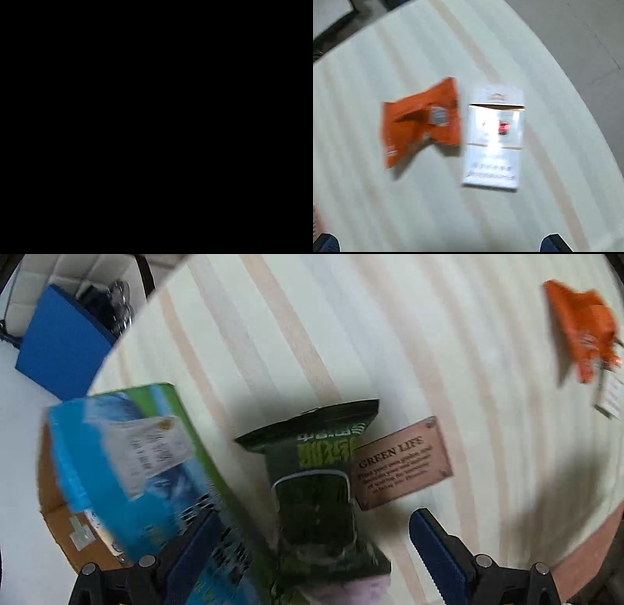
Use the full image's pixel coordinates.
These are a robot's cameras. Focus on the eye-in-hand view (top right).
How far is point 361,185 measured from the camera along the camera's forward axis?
247mm

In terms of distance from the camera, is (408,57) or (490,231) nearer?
(490,231)

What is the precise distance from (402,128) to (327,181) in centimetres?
12.2

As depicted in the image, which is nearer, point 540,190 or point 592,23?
point 540,190

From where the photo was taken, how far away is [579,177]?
23.2 centimetres

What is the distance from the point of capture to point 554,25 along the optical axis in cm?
108.3

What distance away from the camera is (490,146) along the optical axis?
0.245 meters

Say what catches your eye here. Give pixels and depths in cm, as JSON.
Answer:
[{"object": "white box", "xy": [494, 140], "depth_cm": 24.7}, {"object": "orange packet", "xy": [420, 124], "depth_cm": 24.1}]

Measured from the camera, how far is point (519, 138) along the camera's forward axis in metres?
0.246

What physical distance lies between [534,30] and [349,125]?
1050mm

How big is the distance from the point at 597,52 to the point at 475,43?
39.88 inches

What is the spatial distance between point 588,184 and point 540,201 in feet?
0.186

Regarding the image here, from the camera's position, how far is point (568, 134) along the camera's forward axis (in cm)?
24.4

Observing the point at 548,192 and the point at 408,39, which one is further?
the point at 408,39

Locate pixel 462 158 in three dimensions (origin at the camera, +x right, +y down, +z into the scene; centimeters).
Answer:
(-0.6, 3.4, 24.6)

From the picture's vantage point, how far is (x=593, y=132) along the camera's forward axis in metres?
0.243

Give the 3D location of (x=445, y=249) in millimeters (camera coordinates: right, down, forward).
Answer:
(-21, 126, 223)

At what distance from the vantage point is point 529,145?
0.244 metres
